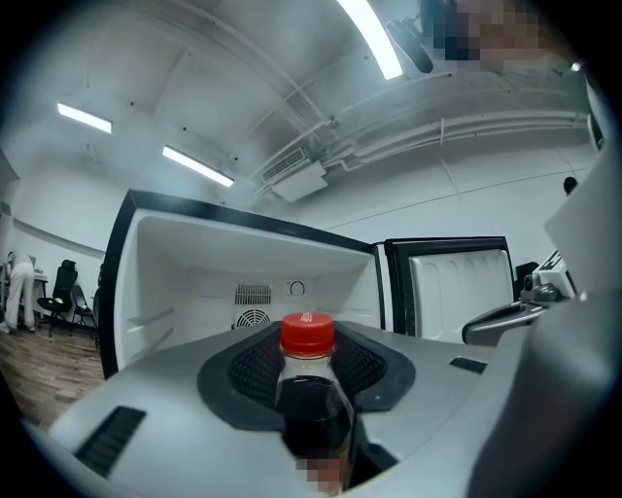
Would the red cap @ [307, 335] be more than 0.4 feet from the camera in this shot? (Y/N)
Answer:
N
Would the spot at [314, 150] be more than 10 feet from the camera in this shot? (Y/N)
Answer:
N
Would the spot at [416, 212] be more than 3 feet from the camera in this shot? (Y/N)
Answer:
Y
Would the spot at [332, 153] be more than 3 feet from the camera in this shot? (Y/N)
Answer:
Y
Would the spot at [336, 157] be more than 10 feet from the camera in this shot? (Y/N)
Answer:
N
